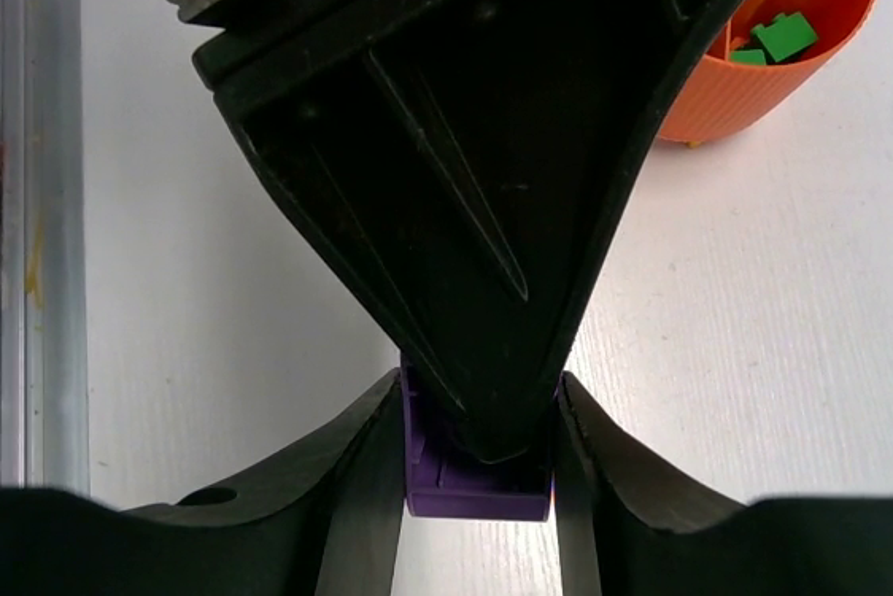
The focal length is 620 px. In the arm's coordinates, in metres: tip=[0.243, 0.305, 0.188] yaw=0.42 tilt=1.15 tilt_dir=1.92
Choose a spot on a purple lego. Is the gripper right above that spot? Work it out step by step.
Purple lego: at (450, 485)
Going straight down, the gripper lands at: (437, 433)
Error right in the image ≈ -0.006 m, ignoring height (the point only appears right of the landing spot because of the viewpoint)
Error up in the image ≈ -0.024 m
Image right, in the arm's axes = (cos(yaw), sin(yaw)) = (cos(0.42), sin(0.42)) = (0.913, 0.408)
Image up, in the arm's axes = (-sin(yaw), cos(yaw)) = (-0.408, 0.913)
Move = error right × image right + error up × image up = -0.006 × (0.913, 0.408) + (-0.024) × (-0.408, 0.913) = (0.004, -0.024) m
Goal = tip + move = (0.243, 0.305) + (0.004, -0.024) = (0.247, 0.281) m
Distance to move = √(0.004² + (-0.024)²) = 0.024 m
Lined up (within 0.02 m)? 0.024 ≥ 0.02, so no
